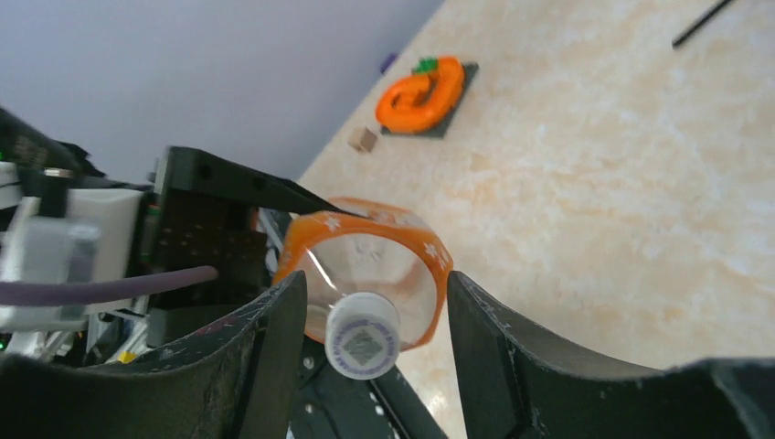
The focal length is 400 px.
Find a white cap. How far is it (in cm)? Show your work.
Pixel: (362, 324)
Opposite edges: (362, 293), (362, 380)
Size in pixels = 380 - 293 = 87 px
Physical size ≈ 3.4 cm
Distance = focal length · physical size / size in pixels = 400 · 3.4 / 87 = 15.6 cm
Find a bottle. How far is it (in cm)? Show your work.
Pixel: (372, 258)
Opposite edges: (318, 212), (416, 346)
Size in pixels = √((416 - 318)² + (346 - 212)²) = 166 px
Physical size ≈ 8.8 cm
Distance = focal length · physical size / size in pixels = 400 · 8.8 / 166 = 21.2 cm
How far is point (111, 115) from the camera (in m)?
0.60
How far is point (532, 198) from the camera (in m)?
0.43
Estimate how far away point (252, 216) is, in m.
0.26
